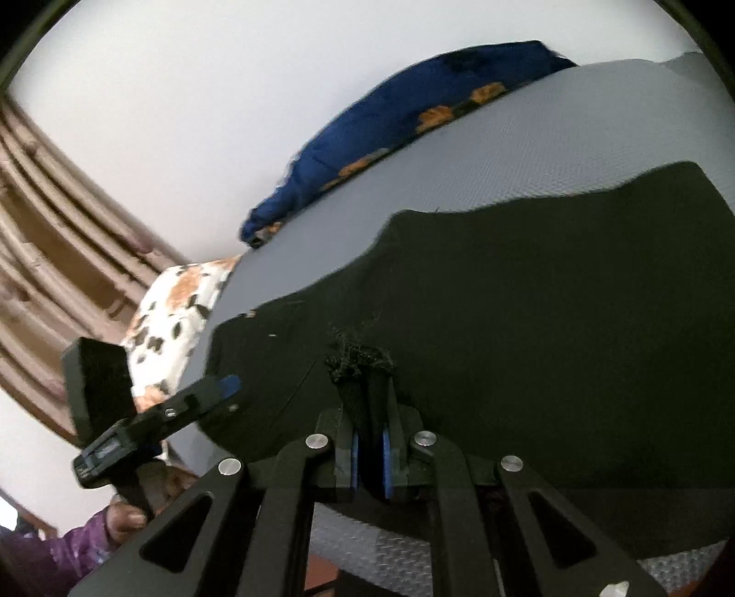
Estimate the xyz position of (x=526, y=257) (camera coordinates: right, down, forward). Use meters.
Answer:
(0.097, -0.033, 0.150)

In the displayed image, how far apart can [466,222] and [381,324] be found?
3.86 inches

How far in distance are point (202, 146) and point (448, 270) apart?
774 mm

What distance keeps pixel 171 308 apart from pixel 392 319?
78.7 centimetres

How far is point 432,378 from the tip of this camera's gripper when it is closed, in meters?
0.042

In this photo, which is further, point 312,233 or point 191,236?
point 191,236

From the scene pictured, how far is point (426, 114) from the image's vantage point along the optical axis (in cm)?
36.9

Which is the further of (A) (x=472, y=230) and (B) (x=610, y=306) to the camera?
(A) (x=472, y=230)

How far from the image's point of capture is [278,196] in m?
0.583

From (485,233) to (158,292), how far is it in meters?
0.984

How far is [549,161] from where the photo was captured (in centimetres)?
19.1

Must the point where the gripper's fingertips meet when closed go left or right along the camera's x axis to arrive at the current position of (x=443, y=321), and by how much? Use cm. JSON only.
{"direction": "right", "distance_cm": 4.5}

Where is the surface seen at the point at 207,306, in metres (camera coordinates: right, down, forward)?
(-0.443, -0.016, 0.711)

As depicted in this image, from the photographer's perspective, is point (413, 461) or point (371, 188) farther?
point (371, 188)

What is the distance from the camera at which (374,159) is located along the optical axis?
46.3cm

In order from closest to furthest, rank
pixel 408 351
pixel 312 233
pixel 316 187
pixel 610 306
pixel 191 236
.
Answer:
pixel 610 306, pixel 408 351, pixel 312 233, pixel 316 187, pixel 191 236

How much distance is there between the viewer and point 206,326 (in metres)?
0.664

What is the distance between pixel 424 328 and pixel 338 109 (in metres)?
0.534

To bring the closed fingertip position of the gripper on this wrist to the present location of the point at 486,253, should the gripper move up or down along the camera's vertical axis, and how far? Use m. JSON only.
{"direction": "up", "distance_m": 0.074}

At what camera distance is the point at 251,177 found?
662mm

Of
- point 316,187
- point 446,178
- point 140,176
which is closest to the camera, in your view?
point 446,178

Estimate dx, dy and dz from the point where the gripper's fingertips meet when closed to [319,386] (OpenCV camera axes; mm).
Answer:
(-35, 18, 75)

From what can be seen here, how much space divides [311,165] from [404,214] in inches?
13.97

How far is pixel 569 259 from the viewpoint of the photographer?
13.0cm

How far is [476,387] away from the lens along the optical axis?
0.132 m

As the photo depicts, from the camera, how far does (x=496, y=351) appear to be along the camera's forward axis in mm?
135

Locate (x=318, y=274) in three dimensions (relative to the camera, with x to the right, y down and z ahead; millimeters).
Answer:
(-61, -48, 356)
